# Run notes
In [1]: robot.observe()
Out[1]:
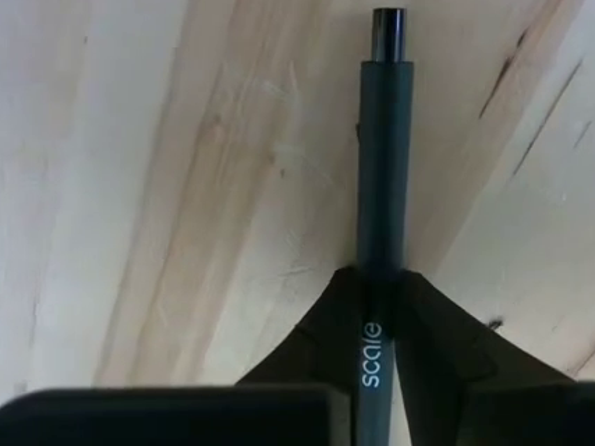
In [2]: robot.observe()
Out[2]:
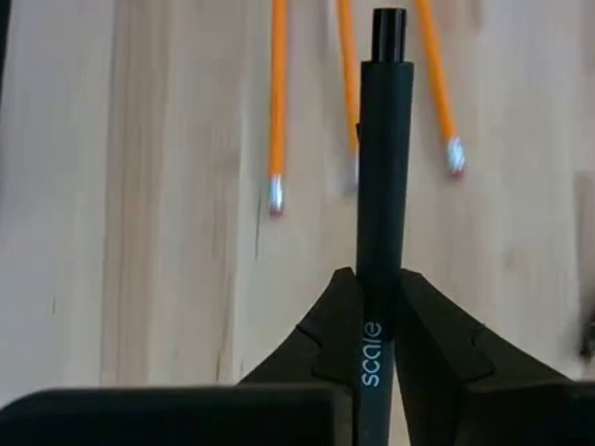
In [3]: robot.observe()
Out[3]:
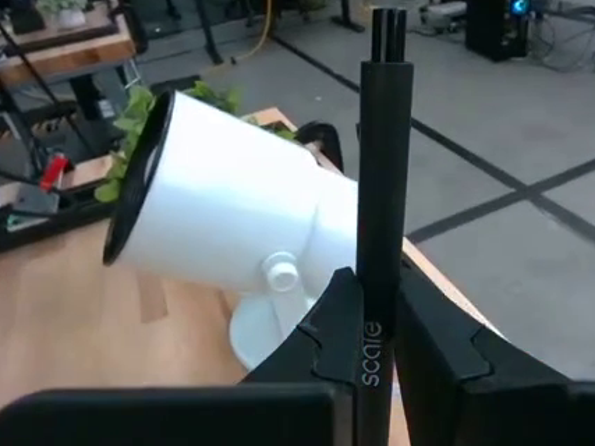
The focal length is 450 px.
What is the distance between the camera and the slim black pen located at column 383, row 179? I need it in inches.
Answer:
Approx. 3.6 inches
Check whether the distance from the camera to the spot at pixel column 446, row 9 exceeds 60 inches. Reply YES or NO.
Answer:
YES
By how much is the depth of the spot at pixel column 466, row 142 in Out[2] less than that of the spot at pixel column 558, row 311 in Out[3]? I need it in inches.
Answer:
42.4 inches
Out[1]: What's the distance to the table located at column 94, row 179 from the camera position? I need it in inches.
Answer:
Approx. 4.0 inches
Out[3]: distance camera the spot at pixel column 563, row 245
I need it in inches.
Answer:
Approx. 59.8 inches
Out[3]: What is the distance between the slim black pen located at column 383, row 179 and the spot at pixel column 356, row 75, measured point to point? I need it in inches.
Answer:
Approx. 133.5 inches
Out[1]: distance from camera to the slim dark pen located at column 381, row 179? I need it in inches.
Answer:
Approx. 3.5 inches
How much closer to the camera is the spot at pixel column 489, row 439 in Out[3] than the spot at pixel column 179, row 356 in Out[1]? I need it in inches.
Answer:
2.4 inches
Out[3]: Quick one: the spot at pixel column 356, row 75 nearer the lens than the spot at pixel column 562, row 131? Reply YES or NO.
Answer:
NO
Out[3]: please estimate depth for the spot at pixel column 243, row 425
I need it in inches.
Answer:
Approx. 1.4 inches
